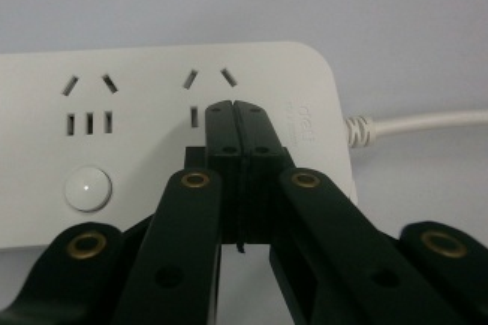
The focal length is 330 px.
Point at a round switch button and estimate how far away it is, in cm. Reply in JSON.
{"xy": [87, 186], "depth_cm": 10.5}
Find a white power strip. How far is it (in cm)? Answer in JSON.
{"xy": [33, 134], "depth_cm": 11.0}
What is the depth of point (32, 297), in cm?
5.1
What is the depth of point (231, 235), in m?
0.09
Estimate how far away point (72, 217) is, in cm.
10.3
